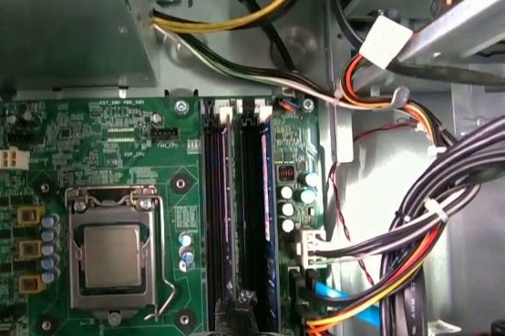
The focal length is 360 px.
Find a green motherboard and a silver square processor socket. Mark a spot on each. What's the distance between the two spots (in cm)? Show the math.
Green motherboard: at (177, 133), depth ≈ 20.1 cm
Silver square processor socket: at (111, 255), depth ≈ 19.4 cm
Offset in the image plane ≈ 7.5 cm
Depth offset = 20.1 - 19.4 = 0.7 cm
Straight-line distance = √(offset in the image plane² + depth offset²) = √(7.5² + 0.7²) = 7.5 cm
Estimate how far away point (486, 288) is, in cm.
22.5
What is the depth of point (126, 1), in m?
0.12
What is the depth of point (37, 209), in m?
0.19
